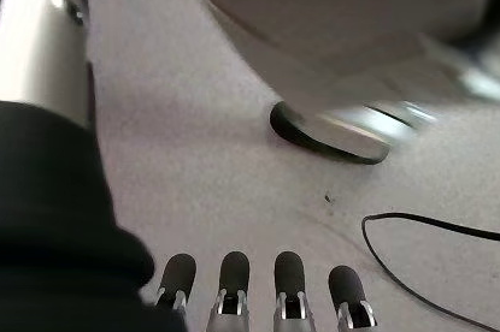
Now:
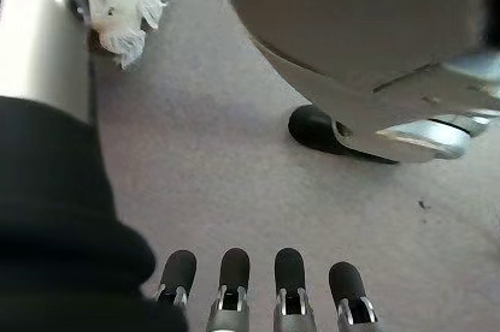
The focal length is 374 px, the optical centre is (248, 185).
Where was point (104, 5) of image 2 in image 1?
out of view
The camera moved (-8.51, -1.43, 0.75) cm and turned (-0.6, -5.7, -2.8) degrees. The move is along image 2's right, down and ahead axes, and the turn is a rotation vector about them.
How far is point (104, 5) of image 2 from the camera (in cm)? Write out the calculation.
Match in image 1: out of view, so can't triangulate
Estimated depth ≈ 52.1 cm
